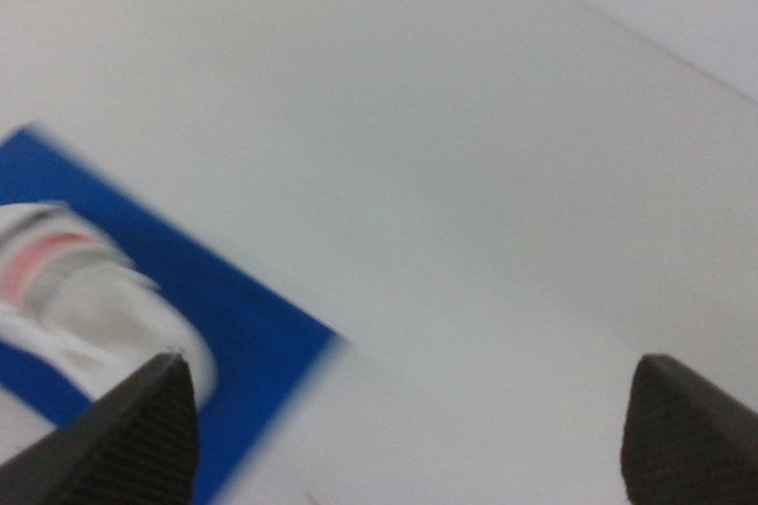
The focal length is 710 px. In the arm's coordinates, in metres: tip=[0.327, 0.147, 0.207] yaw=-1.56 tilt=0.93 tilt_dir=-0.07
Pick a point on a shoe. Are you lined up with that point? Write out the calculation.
Shoe: pixel (58, 280)
Spot straight below the gripper: below the image
Offset right in the image ≈ -0.126 m
Offset up in the image ≈ 0.107 m
Image right, in the arm's axes = (cos(yaw), sin(yaw)) = (cos(-1.56), sin(-1.56)) = (0.011, -1.000)
Image up, in the arm's axes = (-sin(yaw), cos(yaw)) = (1.000, 0.011)
Move = offset right × image right + offset up × image up = -0.126 × (0.011, -1.000) + 0.107 × (1.000, 0.011) = (0.106, 0.127) m
Goal = tip + move = (0.327, 0.147) + (0.106, 0.127) = (0.433, 0.274) m
Distance to move = √(0.106² + 0.127²) = 0.165 m
Lined up (within 0.02 m)? 0.165 ≥ 0.02, so no
